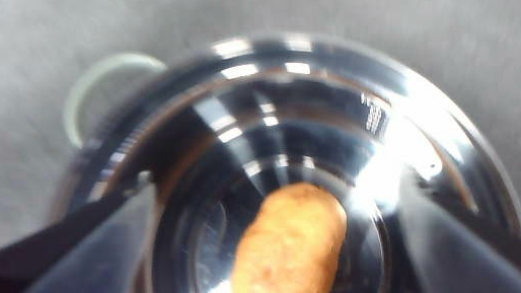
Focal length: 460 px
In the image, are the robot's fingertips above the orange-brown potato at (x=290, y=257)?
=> yes
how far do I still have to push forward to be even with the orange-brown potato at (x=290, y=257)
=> 9.5 centimetres
